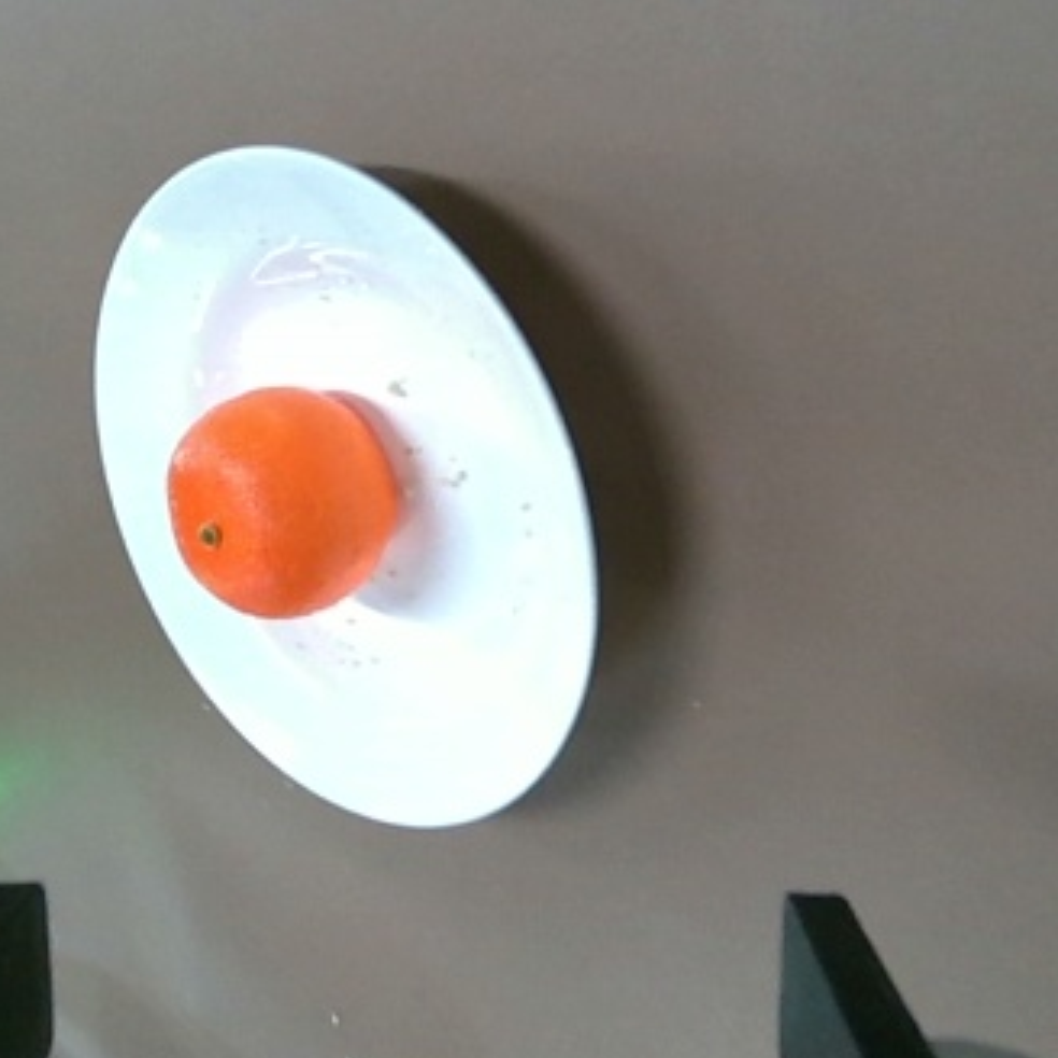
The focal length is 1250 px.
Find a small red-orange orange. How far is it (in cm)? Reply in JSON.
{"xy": [285, 498], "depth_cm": 37.4}
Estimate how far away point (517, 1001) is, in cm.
45.7
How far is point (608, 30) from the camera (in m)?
0.320
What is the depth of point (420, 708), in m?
0.419
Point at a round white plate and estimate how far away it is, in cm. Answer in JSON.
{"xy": [453, 708], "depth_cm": 40.6}
